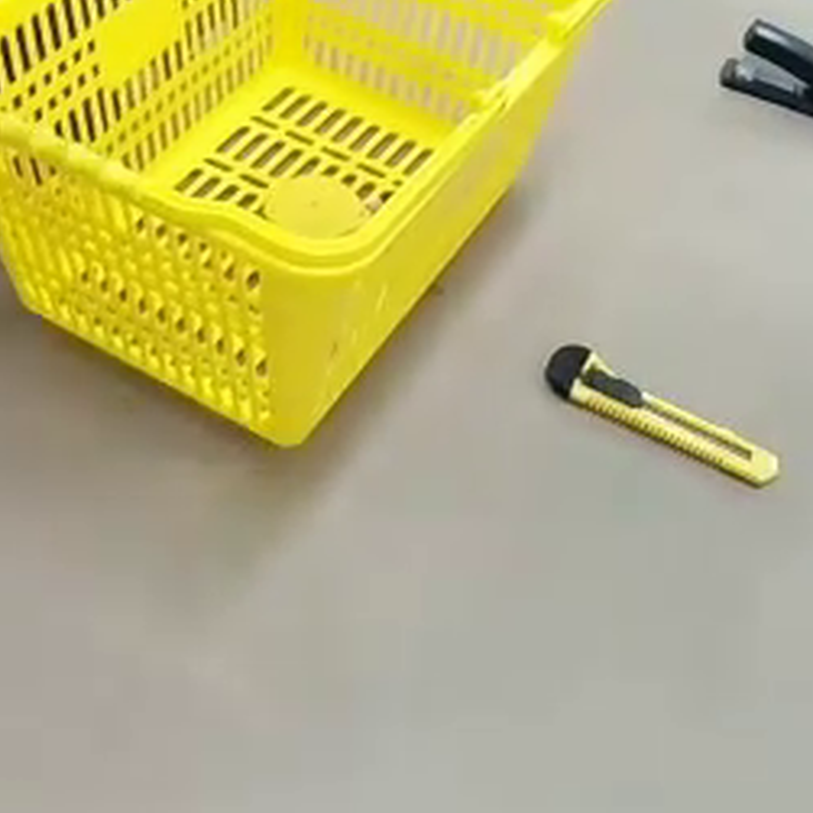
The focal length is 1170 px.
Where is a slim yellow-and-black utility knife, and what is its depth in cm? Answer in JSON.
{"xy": [574, 374], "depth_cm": 66.5}
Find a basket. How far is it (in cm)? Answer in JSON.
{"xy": [238, 102], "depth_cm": 73.9}
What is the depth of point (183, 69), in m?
0.671
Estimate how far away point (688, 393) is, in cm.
68.6
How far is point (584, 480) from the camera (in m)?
0.640
